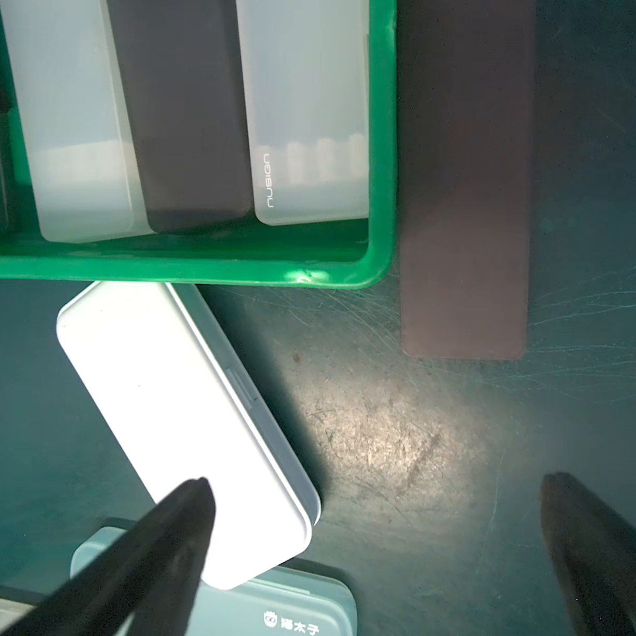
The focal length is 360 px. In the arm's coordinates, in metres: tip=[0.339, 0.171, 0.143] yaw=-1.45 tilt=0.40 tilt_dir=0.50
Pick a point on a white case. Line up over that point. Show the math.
White case: at (142, 338)
Where the gripper would land: (405, 370)
Offset right in the picture ≈ -0.160 m
Offset up in the picture ≈ 0.018 m
Picture right, in the arm's axes = (cos(yaw), sin(yaw)) = (cos(-1.45), sin(-1.45)) = (0.121, -0.993)
Picture up, in the arm's axes = (-sin(yaw), cos(yaw)) = (0.993, 0.121)
Move = offset right × picture right + offset up × picture up = -0.160 × (0.121, -0.993) + 0.018 × (0.993, 0.121) = (-0.001, 0.161) m
Target = tip + move = (0.339, 0.171) + (-0.001, 0.161) = (0.338, 0.332) m
Distance to move = √((-0.001)² + 0.161²) = 0.161 m
Lined up before moving (within 0.02 m)? 0.161 ≥ 0.02, so no
